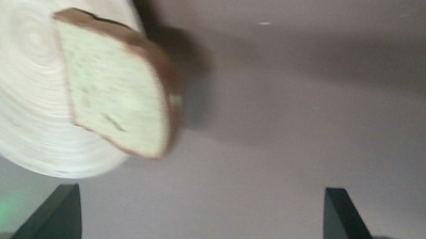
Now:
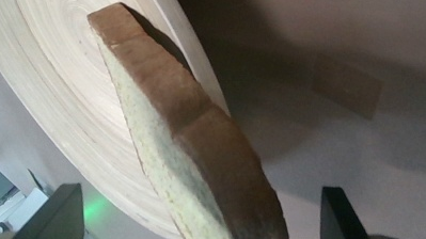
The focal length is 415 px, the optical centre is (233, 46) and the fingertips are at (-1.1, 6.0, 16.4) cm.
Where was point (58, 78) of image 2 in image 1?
out of view
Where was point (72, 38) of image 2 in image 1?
[13, 42]
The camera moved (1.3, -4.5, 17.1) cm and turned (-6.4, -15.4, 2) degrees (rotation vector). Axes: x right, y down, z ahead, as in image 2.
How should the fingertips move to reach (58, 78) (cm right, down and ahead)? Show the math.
In image 1: out of view, so can't triangulate
Depth ~ 36.3 cm
Right of the camera = (x - centre x) * depth / focal length = (58 - 233) * 36.3 / 415 = -15.3 cm
Down from the camera = (y - centre y) * depth / focal length = (78 - 46) * 36.3 / 415 = 2.8 cm
From the fingertips = (right, down, depth) - fingertips = (-15.3, 2.8, 36.3) - (-1.1, 6.0, 16.4) = (-14.2, -3.2, 19.9) cm
Would closing now pinch that exact spot? no
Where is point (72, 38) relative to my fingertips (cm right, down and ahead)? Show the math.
In image 1: (13, 42)
Lens distortion: small
With the camera's turn undone = (13, 42) rotated by (6.4, 15.4, -2) degrees = (139, 3)
Parallax in x = 139 - 72 = 67 px
Pixels from centre = 139 - 233 = -94 px
Depth = (focal length * move right - pixels from centre * move ahead) / parallax = (415 * 1.3 - (-94) * 17.1) / 67 = (539.5 - (-1607.4)) / 67 = 2146.9 / 67 = 32.0 cm
Right of the camera = (x - centre x) * depth / focal length = (72 - 233) * 32.0 / 415 = -12.4 cm
Down from the camera = (y - centre y) * depth / focal length = (38 - 46) * 32.0 / 415 = -0.6 cm
From the fingertips = (right, down, depth) - fingertips = (-12.4, -0.6, 32.0) - (-1.1, 6.0, 16.4) = (-11.3, -6.6, 15.6) cm
Would closing now pinch that exact spot? no
